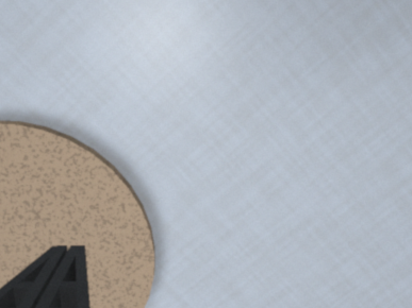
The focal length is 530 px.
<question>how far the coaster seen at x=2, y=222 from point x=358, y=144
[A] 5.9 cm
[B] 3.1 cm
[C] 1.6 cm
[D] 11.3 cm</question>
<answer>[D]</answer>
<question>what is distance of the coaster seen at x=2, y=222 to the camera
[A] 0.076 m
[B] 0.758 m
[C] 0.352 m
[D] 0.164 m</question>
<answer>[D]</answer>
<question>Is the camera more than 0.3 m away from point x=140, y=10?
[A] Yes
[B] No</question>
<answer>[B]</answer>
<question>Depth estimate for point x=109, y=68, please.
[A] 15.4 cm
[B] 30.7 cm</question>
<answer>[A]</answer>
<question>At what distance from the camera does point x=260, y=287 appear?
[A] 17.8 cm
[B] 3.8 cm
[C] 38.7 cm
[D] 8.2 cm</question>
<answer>[A]</answer>
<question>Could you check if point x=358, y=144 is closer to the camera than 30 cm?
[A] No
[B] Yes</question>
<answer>[B]</answer>
